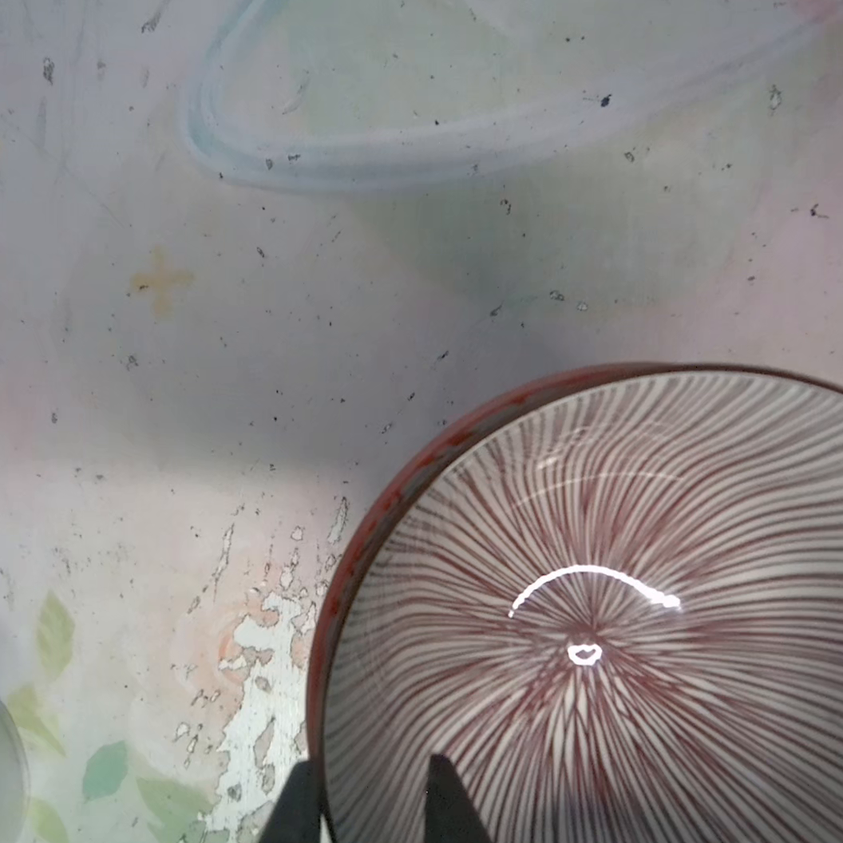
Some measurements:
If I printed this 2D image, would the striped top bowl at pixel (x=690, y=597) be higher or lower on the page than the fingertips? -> Higher.
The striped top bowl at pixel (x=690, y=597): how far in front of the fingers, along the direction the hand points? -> 3.4 centimeters.
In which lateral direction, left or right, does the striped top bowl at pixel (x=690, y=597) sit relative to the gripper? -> Right.
